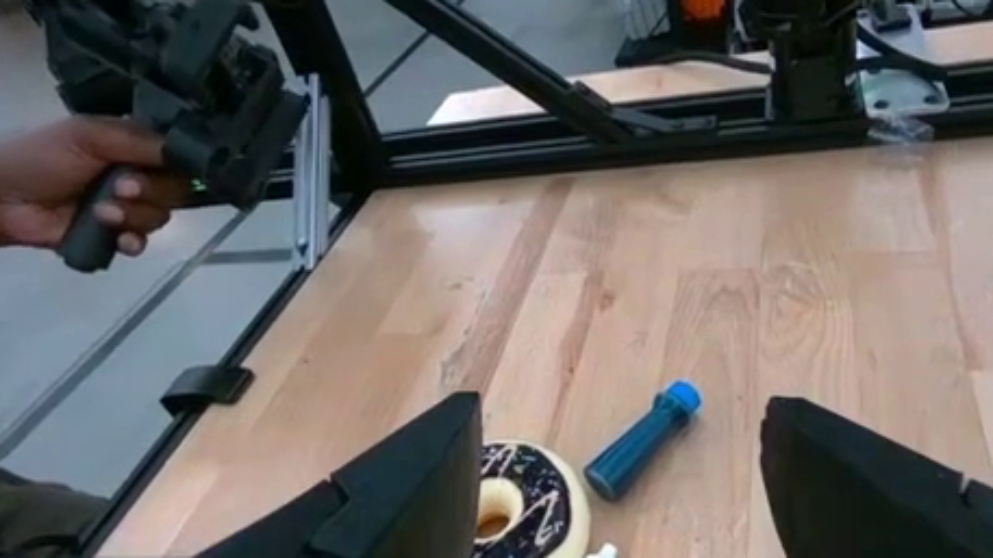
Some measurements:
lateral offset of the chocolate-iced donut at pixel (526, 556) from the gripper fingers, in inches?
left: 0.8

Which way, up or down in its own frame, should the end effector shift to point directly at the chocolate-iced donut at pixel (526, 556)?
down

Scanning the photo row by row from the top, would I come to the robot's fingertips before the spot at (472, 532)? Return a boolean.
True

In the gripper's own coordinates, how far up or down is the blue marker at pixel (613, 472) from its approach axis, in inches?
down: 4.7

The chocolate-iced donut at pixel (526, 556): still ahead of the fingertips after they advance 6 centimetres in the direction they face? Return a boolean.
True

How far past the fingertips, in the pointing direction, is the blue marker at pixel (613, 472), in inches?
6.3

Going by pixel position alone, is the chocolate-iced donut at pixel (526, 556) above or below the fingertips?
Below

